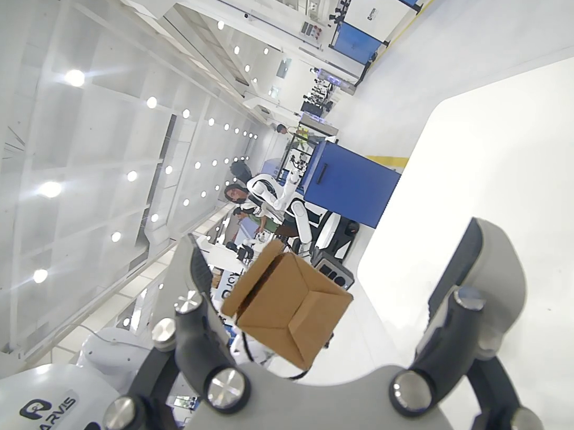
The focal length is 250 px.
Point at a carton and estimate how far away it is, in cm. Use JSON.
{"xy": [293, 309], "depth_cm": 24.2}
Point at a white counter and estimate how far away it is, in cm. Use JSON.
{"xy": [524, 162], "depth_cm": 40.3}
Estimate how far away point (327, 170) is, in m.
1.614
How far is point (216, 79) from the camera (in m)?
5.896
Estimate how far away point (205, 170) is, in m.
6.658
